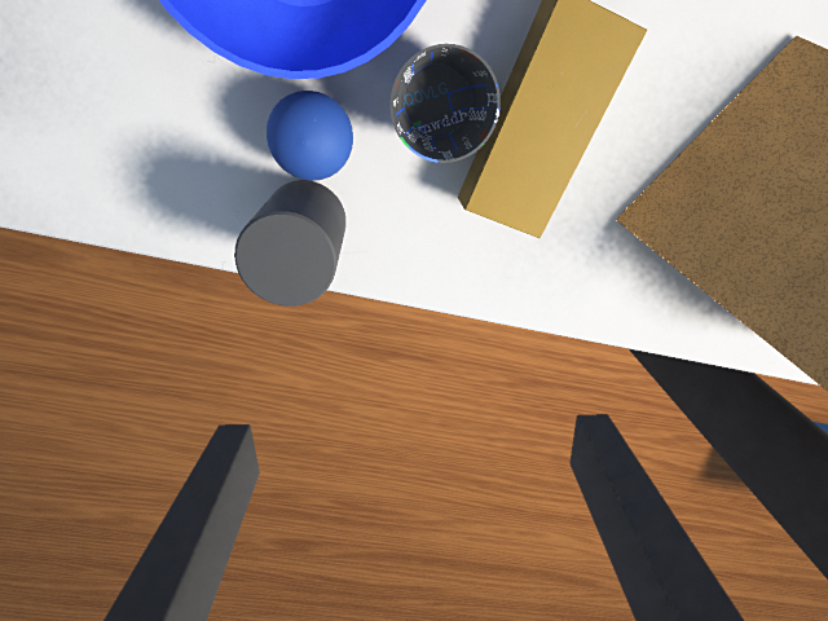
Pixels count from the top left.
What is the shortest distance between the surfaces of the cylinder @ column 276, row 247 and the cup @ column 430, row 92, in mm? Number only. 46
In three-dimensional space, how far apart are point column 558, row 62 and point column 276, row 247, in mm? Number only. 147
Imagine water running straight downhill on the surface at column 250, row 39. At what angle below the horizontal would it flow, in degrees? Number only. 55
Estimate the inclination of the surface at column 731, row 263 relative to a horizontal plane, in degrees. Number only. 52
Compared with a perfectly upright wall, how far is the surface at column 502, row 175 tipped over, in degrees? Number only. 90
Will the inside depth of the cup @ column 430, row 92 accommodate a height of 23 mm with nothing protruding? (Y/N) Y.
